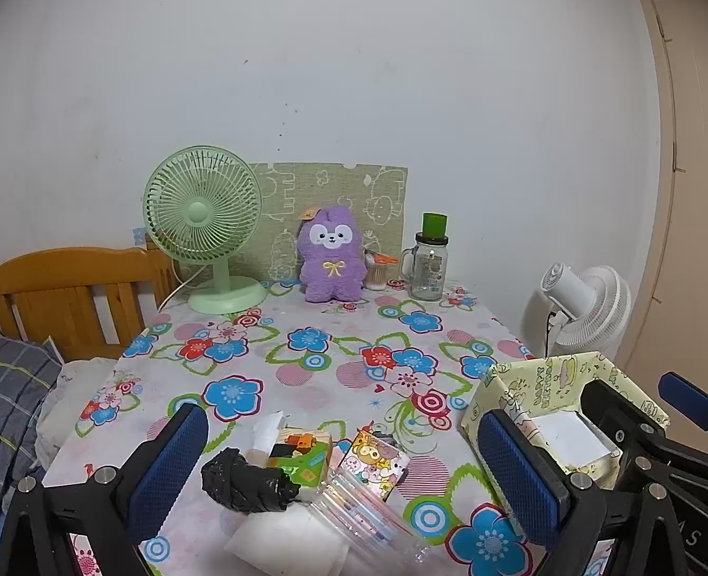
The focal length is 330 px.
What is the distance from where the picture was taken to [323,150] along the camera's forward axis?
27.15 inches

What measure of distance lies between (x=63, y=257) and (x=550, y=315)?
4.391 ft

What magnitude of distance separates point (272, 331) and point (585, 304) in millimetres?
785

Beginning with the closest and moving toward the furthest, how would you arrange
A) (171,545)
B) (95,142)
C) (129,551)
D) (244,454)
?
(129,551) → (171,545) → (244,454) → (95,142)

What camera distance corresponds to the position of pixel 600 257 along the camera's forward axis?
0.894 meters

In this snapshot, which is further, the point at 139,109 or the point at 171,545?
the point at 139,109

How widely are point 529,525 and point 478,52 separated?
3.016 feet

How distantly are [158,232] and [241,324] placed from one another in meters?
0.230

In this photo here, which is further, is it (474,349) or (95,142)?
(95,142)

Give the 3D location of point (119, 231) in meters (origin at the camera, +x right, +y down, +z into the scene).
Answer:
(-0.587, -0.157, 0.658)

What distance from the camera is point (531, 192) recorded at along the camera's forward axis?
78.7 centimetres

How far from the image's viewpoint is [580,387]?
1.095 ft

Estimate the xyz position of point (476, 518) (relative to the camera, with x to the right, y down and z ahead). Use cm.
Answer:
(11.8, 21.0, 23.1)

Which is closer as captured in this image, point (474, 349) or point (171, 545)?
point (171, 545)

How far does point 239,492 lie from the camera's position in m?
0.213

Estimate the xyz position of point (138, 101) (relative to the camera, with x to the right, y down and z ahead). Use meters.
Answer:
(-0.504, -0.460, 0.557)

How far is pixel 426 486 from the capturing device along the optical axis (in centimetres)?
27.0

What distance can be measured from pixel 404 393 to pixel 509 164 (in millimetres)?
678

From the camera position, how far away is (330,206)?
0.738 metres

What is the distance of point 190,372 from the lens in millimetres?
414

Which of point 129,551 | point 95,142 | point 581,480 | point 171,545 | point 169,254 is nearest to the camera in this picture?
point 129,551

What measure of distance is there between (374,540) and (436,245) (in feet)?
1.852

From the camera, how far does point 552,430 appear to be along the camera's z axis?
32.0 cm
